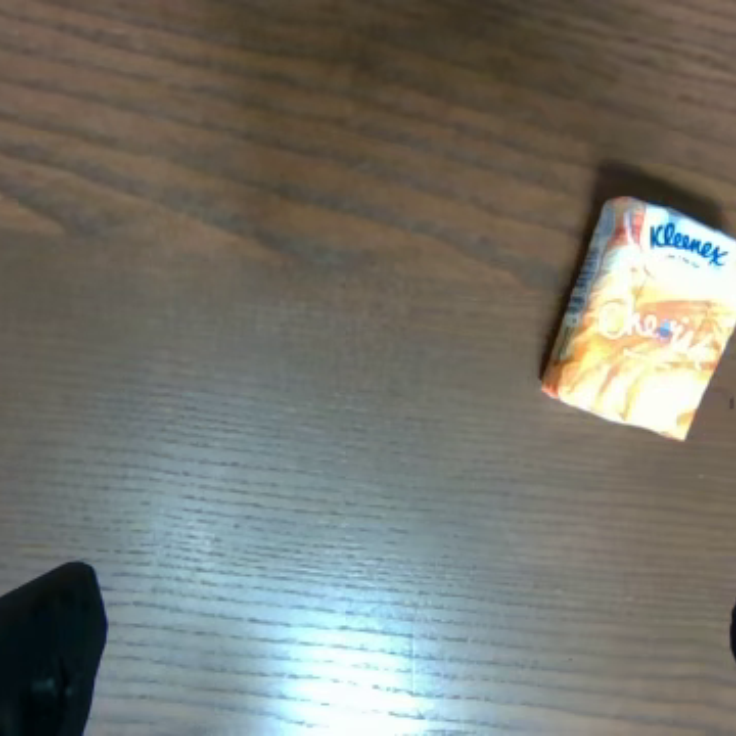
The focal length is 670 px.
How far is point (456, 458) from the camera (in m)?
0.254
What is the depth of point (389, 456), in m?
0.251
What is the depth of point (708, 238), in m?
0.227
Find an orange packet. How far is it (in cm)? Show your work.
Position in the image: (667, 274)
Endpoints: (615, 420), (688, 220)
Apparent size = √((688 − 615)² + (420 − 220)²) = 213 px
Real size ≈ 7.4 cm
Distance = focal length × real size ÷ apparent size = 670 × 7.4 ÷ 213 = 23.3 cm
